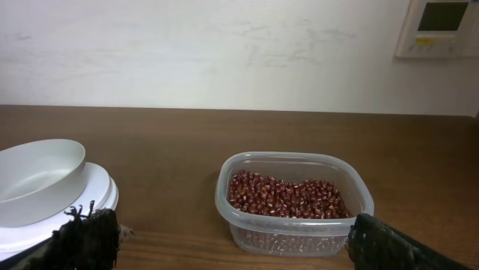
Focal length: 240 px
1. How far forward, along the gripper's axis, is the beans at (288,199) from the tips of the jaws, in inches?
6.0 in.
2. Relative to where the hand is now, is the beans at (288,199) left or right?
Right.
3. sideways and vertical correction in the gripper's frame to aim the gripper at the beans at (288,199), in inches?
Right 2.3 in; down 4.5 in.
